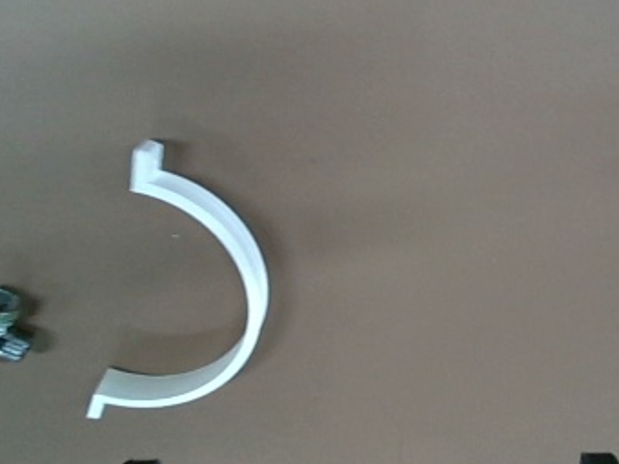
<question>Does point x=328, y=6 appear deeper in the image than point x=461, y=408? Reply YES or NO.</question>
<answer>NO</answer>
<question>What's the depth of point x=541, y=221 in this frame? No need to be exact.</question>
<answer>It's roughly 42 cm from the lens.</answer>
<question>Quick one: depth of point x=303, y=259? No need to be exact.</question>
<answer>I'd say 45 cm.</answer>
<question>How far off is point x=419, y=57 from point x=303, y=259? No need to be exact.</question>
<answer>Roughly 15 cm in a straight line.</answer>
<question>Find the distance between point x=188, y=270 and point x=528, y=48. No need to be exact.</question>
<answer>Looks like 25 cm.</answer>
